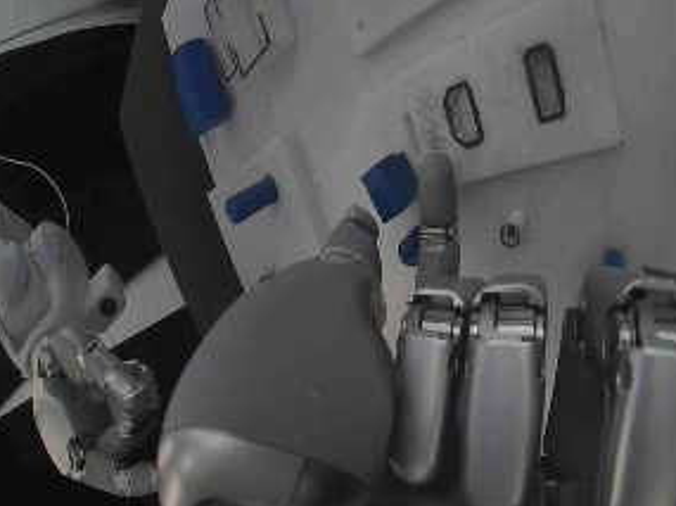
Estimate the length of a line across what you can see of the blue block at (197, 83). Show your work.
Physical size ≈ 6.1 cm
Edges: (187, 44), (210, 128)
Apparent size = √((210 − 187)² + (128 − 44)²) = 87 px
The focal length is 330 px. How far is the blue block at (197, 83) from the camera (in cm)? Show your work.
Distance from the camera = focal length × physical size ÷ apparent size = 330 × 6.1 ÷ 87 = 23.1 cm
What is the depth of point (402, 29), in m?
0.144
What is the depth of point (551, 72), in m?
0.106
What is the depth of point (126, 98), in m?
0.442
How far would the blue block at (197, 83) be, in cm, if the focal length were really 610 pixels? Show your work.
Distance from the camera = focal length × physical size ÷ apparent size = 610 × 6.1 ÷ 87 = 42.8 cm
